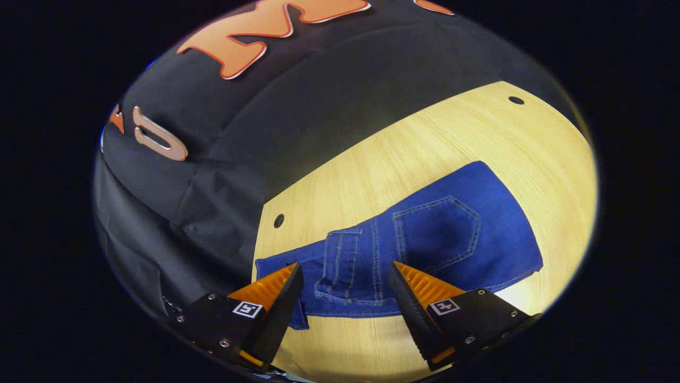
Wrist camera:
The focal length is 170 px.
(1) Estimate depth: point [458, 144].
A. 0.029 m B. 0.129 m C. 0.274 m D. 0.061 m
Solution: C. 0.274 m
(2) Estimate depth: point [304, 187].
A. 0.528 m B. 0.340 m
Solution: A. 0.528 m
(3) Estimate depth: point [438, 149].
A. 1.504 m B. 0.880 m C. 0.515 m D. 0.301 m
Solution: D. 0.301 m
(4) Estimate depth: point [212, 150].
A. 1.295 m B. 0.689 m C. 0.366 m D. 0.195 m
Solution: C. 0.366 m
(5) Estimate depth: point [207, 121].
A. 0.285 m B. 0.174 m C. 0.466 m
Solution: A. 0.285 m
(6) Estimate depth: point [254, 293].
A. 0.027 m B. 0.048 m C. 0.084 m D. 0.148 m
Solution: C. 0.084 m
